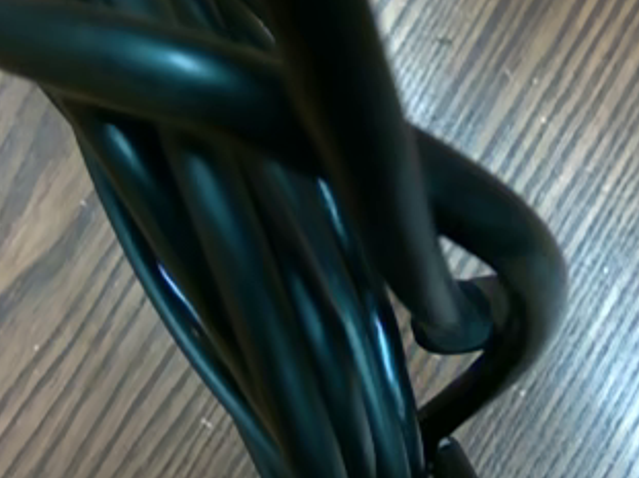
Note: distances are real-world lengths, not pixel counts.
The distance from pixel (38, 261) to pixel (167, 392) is 44 millimeters.
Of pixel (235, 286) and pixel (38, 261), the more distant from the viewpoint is pixel (38, 261).
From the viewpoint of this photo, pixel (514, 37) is 150 millimeters away.
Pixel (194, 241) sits 80 millimeters from the camera.
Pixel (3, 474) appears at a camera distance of 161 millimeters.
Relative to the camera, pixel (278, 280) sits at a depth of 75 millimeters.
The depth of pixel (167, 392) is 157 millimeters.
